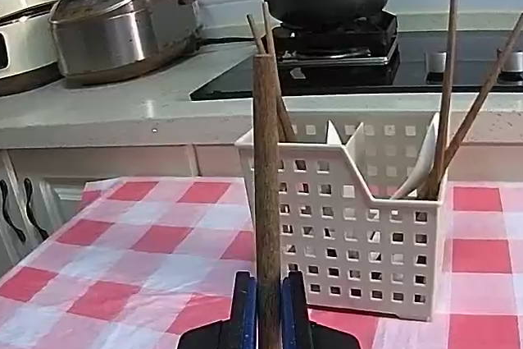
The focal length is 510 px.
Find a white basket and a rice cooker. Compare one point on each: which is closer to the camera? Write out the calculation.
White basket: pixel (366, 251), depth: about 36.4 cm
Rice cooker: pixel (11, 43), depth: about 99.5 cm
Comparison: 36.4 < 99.5
Closer to the camera: white basket
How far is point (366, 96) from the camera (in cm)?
62.8
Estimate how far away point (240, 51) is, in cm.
108.5
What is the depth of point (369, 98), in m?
0.627
